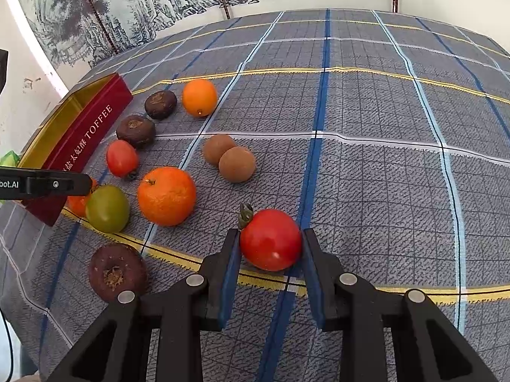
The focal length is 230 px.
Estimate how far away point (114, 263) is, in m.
0.111
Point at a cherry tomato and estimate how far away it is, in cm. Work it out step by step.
Pixel: (270, 239)
Endpoints: (269, 271), (272, 208)
Apparent span = sqrt((272 - 269)**2 + (271 - 208)**2) = 63 px
True span ~ 3.1 cm
Distance = focal length * true span / apparent span = 230 * 3.1 / 63 = 11.3 cm
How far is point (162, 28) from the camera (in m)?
0.616
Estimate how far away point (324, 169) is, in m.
0.154
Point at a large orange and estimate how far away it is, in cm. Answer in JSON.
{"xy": [166, 196], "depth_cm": 13.1}
